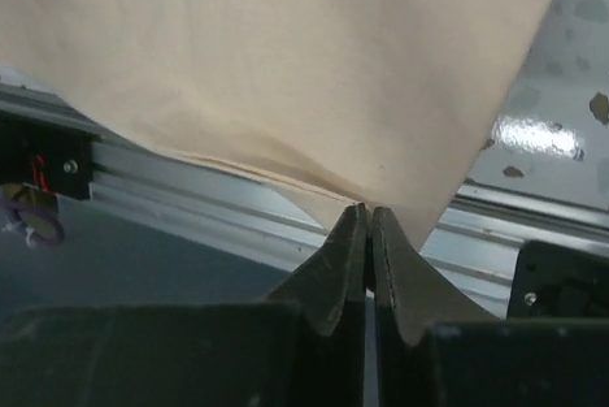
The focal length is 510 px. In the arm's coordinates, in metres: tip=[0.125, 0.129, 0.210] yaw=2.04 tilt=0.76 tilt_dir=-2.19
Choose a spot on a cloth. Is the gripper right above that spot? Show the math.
Cloth: pixel (305, 16)
Spot straight below the gripper: (501, 122)
Error right in the picture ≈ -0.118 m
Error up in the picture ≈ 0.066 m
Picture right, in the arm's axes = (cos(yaw), sin(yaw)) = (cos(2.04), sin(2.04)) = (-0.452, 0.892)
Picture up, in the arm's axes = (-sin(yaw), cos(yaw)) = (-0.892, -0.452)
Move = error right · picture right + error up · picture up = -0.118 · (-0.452, 0.892) + 0.066 · (-0.892, -0.452) = (-0.006, -0.135) m
Target = tip + move = (0.125, 0.129) + (-0.006, -0.135) = (0.119, -0.006) m
Length of the move = √((-0.006)² + (-0.135)²) = 0.135 m
Lined up (within 0.02 m)? 0.135 ≥ 0.02, so no
